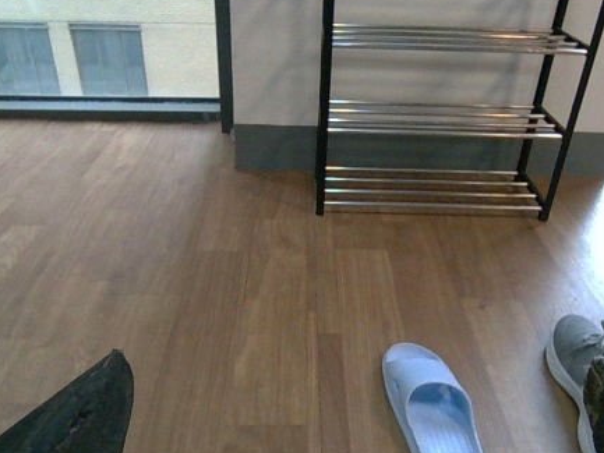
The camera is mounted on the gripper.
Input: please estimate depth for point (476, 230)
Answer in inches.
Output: 45.2 inches
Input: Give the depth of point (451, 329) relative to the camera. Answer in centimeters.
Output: 87.6 centimeters
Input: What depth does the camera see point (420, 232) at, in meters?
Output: 1.138 meters
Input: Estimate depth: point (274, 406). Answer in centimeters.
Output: 73.7 centimeters
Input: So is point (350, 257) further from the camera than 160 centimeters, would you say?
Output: no
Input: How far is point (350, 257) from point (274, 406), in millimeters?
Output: 386 millimeters
